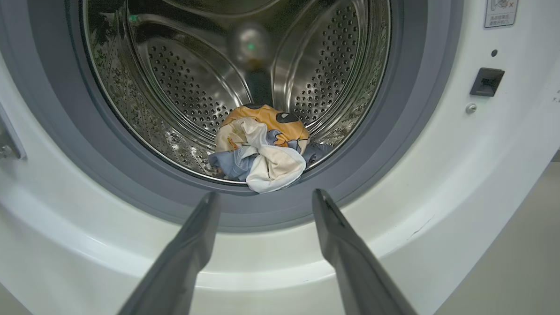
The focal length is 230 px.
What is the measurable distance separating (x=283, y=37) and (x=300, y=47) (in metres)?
0.039

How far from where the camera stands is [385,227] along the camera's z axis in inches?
9.73

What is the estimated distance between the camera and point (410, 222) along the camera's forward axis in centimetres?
23.9

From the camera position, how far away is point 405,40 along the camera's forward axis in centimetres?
17.1

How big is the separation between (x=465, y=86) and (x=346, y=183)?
12.2cm

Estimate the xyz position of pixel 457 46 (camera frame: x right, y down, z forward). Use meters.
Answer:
(0.128, -0.080, 0.163)

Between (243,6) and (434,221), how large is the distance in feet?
1.470

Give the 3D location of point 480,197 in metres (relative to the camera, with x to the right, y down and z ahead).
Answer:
(0.191, 0.038, 0.217)

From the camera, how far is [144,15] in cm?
38.0

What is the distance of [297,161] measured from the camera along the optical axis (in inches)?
10.87

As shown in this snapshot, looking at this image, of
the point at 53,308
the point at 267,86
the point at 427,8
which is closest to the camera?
the point at 427,8

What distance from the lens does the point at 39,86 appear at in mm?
150

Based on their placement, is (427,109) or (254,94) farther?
(254,94)

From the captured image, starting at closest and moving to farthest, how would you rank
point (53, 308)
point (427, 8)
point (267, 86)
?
point (427, 8)
point (53, 308)
point (267, 86)

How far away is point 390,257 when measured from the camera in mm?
253

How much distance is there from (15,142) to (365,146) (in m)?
0.297

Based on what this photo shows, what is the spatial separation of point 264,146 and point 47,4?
220 millimetres

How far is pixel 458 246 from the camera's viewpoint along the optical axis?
25.4 cm

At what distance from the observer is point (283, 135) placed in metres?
0.312

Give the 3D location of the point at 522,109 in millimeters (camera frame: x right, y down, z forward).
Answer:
(193, -38, 178)

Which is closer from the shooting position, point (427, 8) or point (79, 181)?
point (427, 8)

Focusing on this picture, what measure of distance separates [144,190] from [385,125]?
22.6cm
